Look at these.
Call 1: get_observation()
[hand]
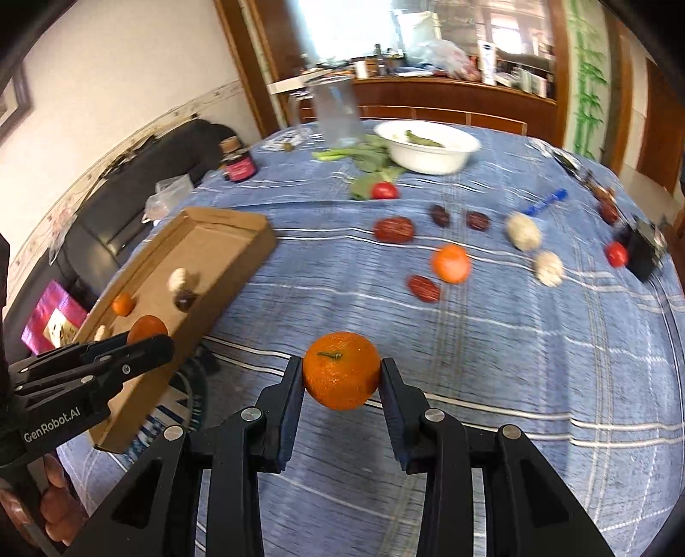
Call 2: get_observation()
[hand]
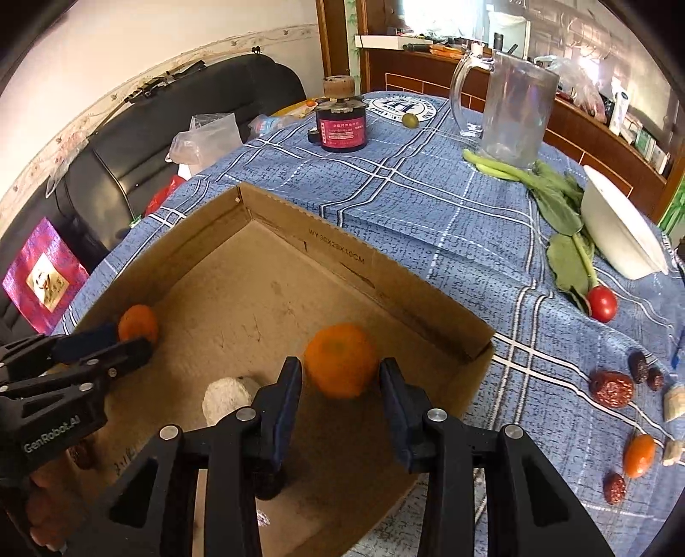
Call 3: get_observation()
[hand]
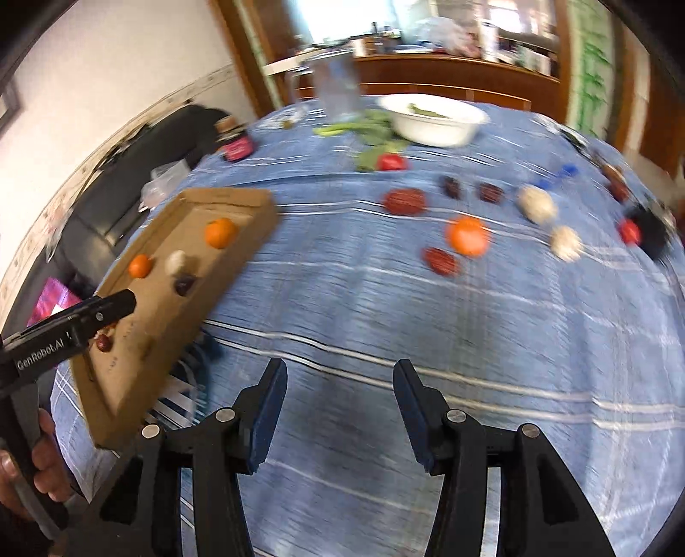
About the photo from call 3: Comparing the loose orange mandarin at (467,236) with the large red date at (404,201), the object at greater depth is the large red date.
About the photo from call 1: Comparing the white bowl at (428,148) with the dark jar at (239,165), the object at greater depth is the dark jar.
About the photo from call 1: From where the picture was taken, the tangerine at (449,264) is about 0.203 m away.
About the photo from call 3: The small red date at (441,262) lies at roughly 0.187 m from the camera.
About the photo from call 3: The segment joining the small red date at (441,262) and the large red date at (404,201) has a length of 0.073 m.
